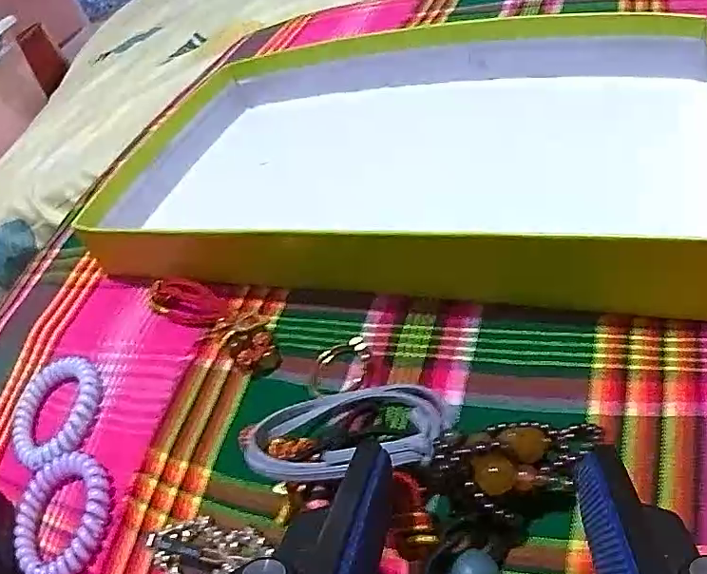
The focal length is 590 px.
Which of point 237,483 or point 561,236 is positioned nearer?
point 561,236

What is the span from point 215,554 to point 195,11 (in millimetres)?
1037

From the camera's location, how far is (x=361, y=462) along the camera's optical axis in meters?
0.108

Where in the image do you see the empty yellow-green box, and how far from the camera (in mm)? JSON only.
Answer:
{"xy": [391, 258], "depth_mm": 179}

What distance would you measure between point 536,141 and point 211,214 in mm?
156

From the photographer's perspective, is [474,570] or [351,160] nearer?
[474,570]

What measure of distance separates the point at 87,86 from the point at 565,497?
0.993 meters

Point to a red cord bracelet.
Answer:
(192,300)

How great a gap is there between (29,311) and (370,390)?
231mm

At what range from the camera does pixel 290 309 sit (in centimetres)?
21.5

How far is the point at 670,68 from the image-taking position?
22.7cm

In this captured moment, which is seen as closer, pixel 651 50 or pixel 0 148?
pixel 651 50

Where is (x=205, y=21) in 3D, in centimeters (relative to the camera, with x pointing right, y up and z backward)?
(-26.4, 43.6, -88.8)

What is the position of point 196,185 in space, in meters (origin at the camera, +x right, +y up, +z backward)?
(-0.088, 0.055, -0.311)

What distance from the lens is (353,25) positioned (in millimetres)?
403

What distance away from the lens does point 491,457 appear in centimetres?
12.9

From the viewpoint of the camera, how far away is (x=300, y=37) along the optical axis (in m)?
0.425

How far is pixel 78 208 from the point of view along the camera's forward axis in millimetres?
365

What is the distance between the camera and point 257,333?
205mm

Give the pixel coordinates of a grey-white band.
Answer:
(344,429)
